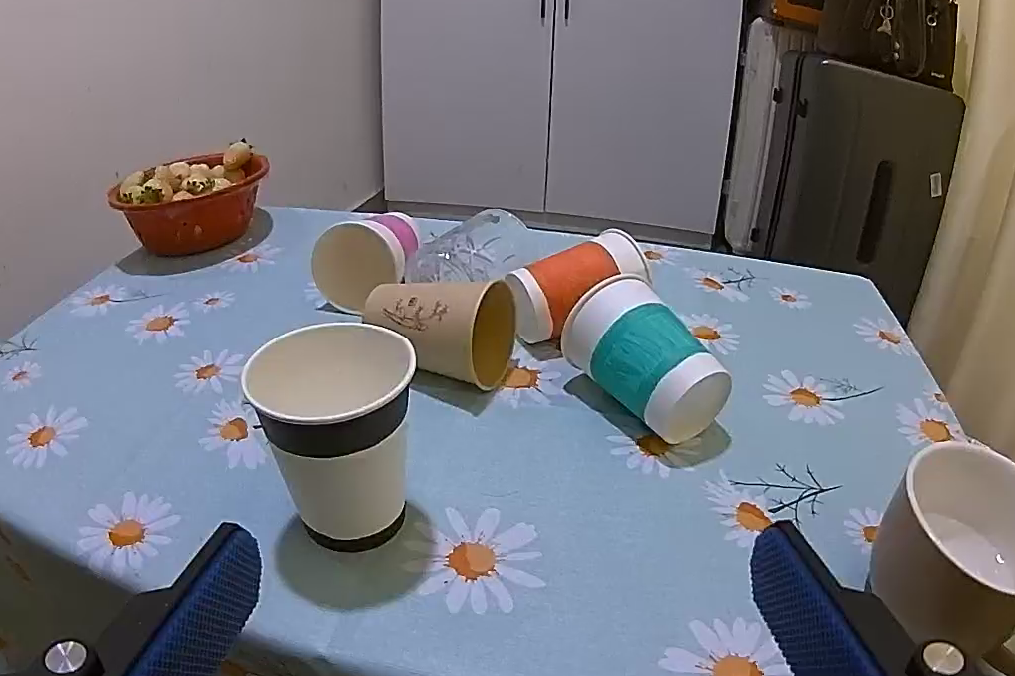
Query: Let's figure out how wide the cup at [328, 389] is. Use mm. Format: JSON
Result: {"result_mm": 60}
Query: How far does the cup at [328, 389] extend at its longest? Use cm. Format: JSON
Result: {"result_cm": 10.3}
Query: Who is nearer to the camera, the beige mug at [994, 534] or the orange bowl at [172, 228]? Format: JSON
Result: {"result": "beige mug"}
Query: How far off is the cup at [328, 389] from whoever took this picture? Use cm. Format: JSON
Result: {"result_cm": 27.7}
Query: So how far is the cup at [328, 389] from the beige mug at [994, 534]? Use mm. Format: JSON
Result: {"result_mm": 349}
